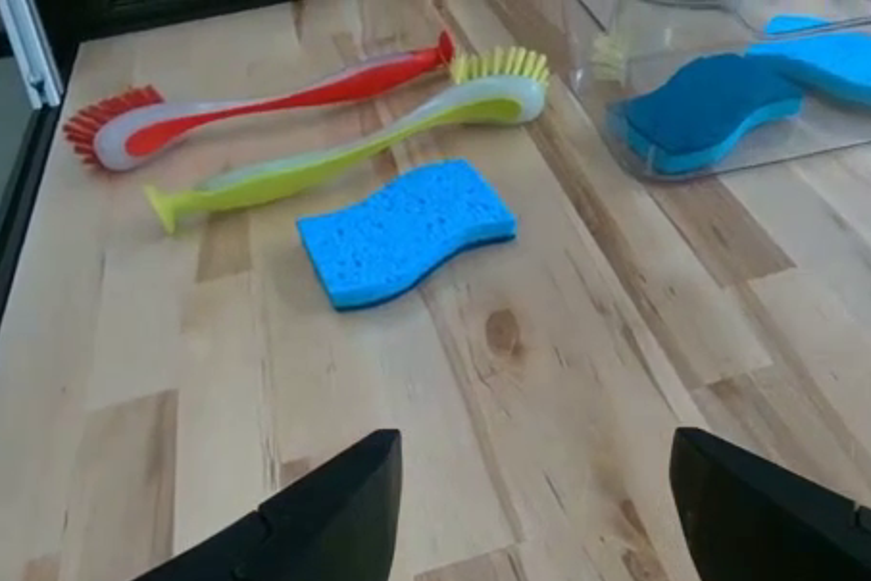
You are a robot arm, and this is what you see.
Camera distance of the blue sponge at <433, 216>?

33.4 cm, roughly.

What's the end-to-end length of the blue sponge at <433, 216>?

That's around 10.4 cm.

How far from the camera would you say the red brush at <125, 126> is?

It's 38.9 cm away.

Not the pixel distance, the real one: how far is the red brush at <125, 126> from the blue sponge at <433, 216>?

I'd say 21.8 cm.

